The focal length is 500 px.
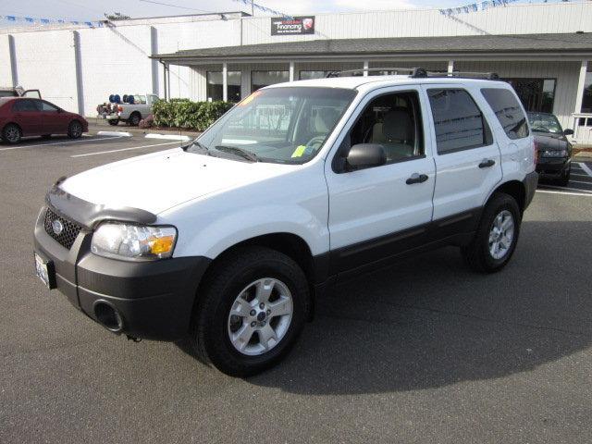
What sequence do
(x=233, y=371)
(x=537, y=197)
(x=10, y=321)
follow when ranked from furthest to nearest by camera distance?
(x=537, y=197), (x=10, y=321), (x=233, y=371)

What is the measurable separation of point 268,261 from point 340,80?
184cm

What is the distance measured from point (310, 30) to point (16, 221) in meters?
21.7

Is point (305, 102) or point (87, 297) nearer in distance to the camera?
point (87, 297)

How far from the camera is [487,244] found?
193 inches

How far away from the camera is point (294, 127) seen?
3.89 meters

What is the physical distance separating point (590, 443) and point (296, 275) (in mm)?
1848

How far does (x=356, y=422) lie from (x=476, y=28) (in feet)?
77.2

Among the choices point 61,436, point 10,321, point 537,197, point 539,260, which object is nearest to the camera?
point 61,436

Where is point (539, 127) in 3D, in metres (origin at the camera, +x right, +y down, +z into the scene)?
(5.44, -2.11, 11.21)

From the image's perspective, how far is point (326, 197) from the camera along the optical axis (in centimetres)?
337

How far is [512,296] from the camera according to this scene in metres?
4.56

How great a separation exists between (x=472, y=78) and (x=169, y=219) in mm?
3779

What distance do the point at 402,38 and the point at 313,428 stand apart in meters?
23.1

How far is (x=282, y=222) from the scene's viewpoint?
313 cm

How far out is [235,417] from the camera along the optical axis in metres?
2.81

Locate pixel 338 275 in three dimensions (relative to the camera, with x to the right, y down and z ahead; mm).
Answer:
(302, 382, 3605)

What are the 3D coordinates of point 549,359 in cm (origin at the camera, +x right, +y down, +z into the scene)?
(175, 95, 347)

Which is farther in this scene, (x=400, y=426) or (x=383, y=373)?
(x=383, y=373)

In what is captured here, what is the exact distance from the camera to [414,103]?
413 centimetres

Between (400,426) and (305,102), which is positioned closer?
(400,426)

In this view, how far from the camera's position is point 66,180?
361 cm

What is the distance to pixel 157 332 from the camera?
2.78 metres
